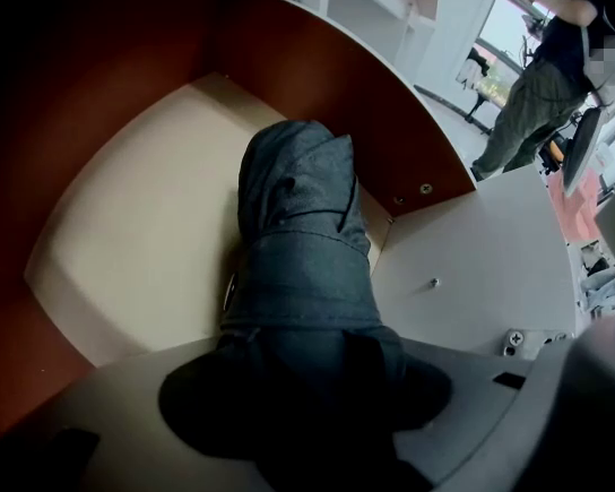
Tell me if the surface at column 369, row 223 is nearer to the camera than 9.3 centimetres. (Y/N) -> N
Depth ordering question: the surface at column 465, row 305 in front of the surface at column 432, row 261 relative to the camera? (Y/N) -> Y
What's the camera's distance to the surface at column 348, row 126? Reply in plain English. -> Seen from the camera, the surface at column 348, row 126 lies at a depth of 13.0 centimetres.
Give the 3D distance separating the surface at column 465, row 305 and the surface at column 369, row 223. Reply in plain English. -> Between the surface at column 465, row 305 and the surface at column 369, row 223, the distance is 12.4 centimetres.
